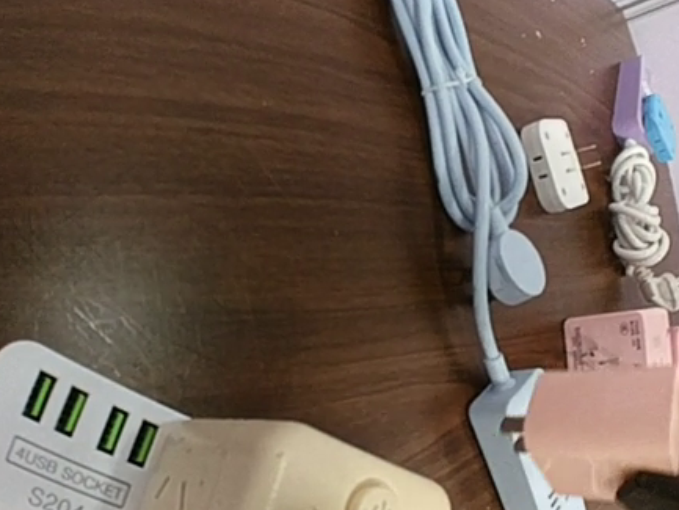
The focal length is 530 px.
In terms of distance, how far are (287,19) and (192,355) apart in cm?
15.8

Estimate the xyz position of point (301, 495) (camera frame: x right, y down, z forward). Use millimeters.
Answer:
(-7, 44, 90)

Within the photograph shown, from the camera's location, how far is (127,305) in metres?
0.165

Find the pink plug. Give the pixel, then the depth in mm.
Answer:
(610, 426), 116 mm

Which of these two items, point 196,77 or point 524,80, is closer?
point 196,77

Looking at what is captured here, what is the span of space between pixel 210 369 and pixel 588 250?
318mm

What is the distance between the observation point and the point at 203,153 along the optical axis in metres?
0.193

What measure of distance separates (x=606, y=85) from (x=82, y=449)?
0.563 meters

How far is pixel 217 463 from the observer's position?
0.325ft

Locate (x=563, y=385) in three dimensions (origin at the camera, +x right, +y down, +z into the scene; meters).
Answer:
(0.063, 0.036, 0.135)

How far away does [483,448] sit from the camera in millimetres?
254

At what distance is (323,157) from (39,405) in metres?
0.155

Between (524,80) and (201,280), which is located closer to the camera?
(201,280)

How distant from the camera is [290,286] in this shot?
0.206 meters

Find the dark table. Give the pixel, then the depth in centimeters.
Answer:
(154, 99), 18.4 centimeters

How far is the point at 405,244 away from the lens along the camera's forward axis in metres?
0.251

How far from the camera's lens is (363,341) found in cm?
22.3

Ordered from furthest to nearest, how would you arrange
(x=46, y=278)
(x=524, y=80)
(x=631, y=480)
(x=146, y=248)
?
(x=524, y=80), (x=146, y=248), (x=46, y=278), (x=631, y=480)

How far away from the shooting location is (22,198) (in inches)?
5.85
